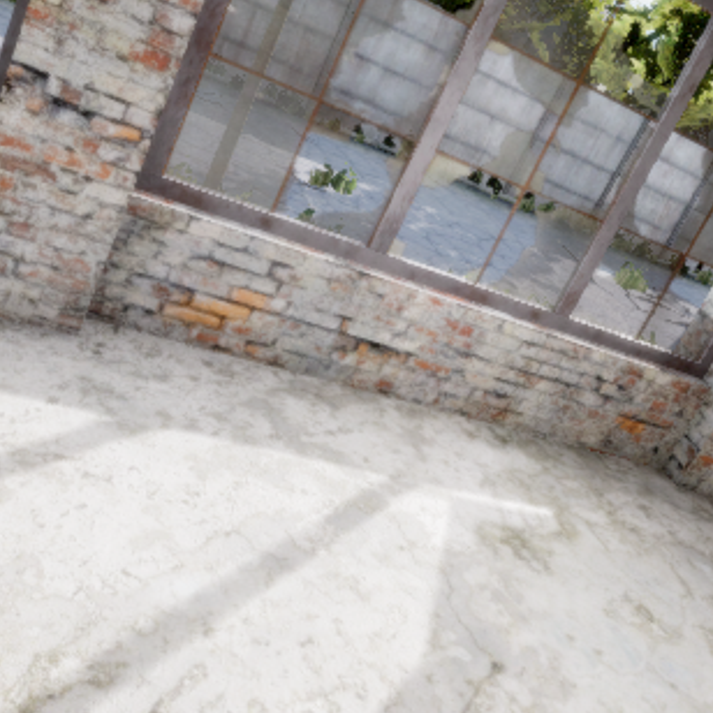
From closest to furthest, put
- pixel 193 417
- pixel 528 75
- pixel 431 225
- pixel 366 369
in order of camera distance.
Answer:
pixel 193 417
pixel 366 369
pixel 431 225
pixel 528 75

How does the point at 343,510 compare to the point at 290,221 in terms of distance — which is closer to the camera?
the point at 343,510

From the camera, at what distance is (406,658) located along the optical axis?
114 inches

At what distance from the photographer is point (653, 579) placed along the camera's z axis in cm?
398

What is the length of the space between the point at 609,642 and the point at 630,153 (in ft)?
61.6

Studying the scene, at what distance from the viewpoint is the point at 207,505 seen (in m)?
3.18

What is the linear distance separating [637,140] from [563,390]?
17187mm

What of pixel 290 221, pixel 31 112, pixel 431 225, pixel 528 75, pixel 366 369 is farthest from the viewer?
pixel 528 75

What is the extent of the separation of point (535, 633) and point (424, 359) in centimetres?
167

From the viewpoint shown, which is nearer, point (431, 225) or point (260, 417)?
point (260, 417)

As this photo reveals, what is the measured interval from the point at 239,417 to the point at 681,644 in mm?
2369

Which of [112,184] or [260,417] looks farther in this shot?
[260,417]

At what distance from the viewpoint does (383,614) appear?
3.04m

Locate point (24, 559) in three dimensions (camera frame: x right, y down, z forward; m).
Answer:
(-1.02, 0.61, 2.66)

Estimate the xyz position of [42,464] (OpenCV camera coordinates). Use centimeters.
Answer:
(-113, 36, 304)

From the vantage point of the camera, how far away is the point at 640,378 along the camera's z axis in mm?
4795

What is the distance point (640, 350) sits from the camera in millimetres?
4826

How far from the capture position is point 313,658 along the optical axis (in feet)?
9.03

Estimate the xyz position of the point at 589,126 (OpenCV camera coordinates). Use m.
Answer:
(6.42, -6.33, 18.95)

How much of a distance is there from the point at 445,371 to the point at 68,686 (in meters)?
2.65

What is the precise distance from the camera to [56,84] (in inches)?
126

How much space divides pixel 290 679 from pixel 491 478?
1871 millimetres

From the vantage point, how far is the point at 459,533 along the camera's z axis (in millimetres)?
3666
